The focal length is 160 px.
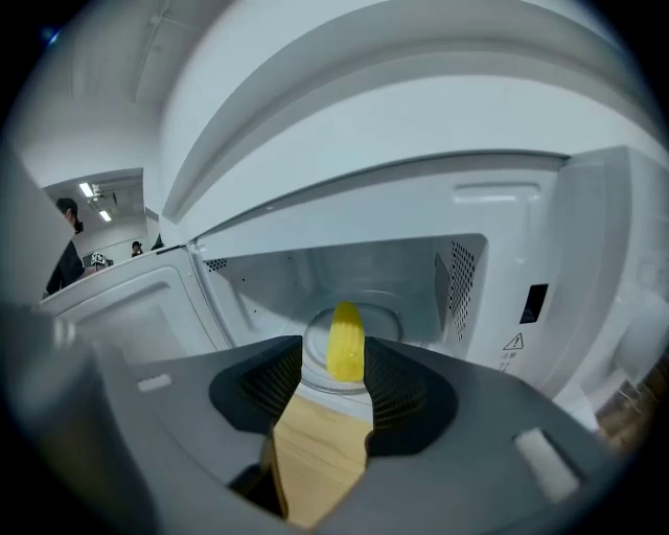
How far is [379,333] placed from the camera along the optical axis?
249mm

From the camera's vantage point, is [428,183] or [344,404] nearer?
[428,183]

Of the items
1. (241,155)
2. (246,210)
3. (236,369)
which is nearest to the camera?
(236,369)

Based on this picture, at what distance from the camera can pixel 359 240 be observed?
3.12 inches

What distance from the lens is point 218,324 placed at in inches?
7.90

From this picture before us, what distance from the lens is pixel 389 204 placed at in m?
0.066

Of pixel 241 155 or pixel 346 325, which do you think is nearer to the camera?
pixel 346 325

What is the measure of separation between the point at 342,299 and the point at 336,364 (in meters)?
0.207

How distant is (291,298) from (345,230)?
0.318 meters

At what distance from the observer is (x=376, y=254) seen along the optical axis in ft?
1.135

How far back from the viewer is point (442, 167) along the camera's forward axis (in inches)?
1.99

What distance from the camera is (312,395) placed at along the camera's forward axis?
0.177 m

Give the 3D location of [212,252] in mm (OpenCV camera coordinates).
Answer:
(-142, -15, 158)

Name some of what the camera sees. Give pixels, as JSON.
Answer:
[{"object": "wooden tabletop", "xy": [314, 460]}, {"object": "glass turntable", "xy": [395, 315]}]

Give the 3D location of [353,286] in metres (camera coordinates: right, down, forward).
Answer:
(0.050, 0.056, 0.392)

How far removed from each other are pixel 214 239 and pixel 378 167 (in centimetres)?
17.0

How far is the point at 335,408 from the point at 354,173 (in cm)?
24.6

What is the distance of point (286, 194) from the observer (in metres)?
0.085
